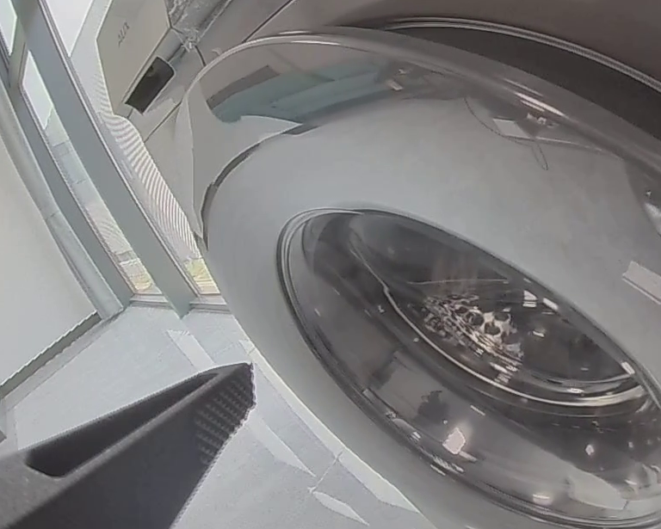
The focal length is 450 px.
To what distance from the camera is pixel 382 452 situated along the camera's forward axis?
448 mm

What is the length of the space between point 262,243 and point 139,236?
237.3 cm

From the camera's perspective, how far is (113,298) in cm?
370.6

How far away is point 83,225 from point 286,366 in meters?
3.570

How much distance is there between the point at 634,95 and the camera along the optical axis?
12.1 cm

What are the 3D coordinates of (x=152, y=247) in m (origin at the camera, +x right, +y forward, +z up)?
(-0.982, 2.522, 0.064)

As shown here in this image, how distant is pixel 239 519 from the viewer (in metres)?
1.011

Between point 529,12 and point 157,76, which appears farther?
point 157,76

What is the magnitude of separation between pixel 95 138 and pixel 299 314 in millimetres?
2403

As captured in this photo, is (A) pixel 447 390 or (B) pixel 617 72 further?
(A) pixel 447 390

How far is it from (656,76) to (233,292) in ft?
1.206

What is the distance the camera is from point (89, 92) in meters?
2.181

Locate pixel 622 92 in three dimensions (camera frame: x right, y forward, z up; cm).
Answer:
(9.9, 12.2, 5.6)

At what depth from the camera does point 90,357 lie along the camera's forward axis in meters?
2.959

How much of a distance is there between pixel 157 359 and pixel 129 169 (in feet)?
3.099

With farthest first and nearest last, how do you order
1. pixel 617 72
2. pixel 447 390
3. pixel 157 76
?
pixel 447 390
pixel 157 76
pixel 617 72

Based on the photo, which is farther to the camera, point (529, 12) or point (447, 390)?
point (447, 390)

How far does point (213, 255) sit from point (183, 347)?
77.71 inches

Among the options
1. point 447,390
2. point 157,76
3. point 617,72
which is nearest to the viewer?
point 617,72

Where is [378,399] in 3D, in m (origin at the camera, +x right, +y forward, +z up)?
(0.041, 0.429, -0.128)

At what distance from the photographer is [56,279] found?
139.64 inches

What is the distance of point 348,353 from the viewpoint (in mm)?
418

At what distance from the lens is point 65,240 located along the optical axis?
3.515 m
